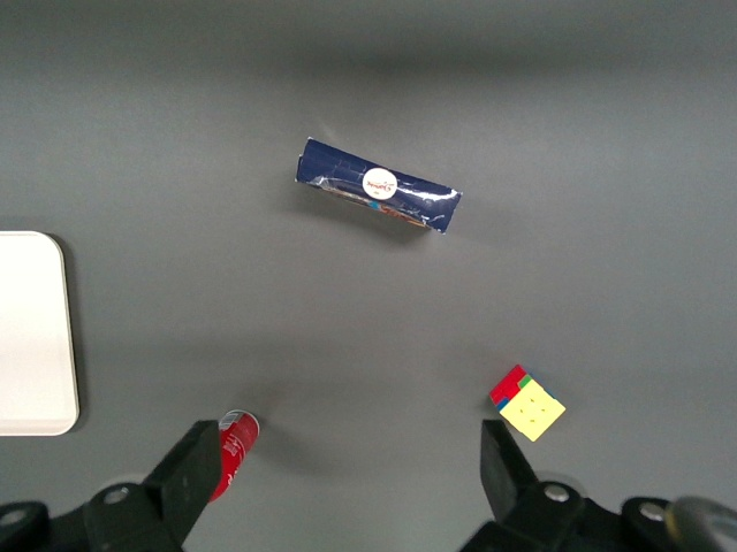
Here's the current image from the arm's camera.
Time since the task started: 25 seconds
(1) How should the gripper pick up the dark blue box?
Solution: Grip it gently across its narrow sides so that the packaging isn't crushed.
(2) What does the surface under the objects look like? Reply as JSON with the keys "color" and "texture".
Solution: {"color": "grey", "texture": "smooth"}
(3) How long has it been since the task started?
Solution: 25 seconds
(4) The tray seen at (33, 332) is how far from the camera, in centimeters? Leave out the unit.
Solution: 56.5
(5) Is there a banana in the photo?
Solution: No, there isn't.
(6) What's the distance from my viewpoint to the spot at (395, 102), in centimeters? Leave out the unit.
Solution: 52.8
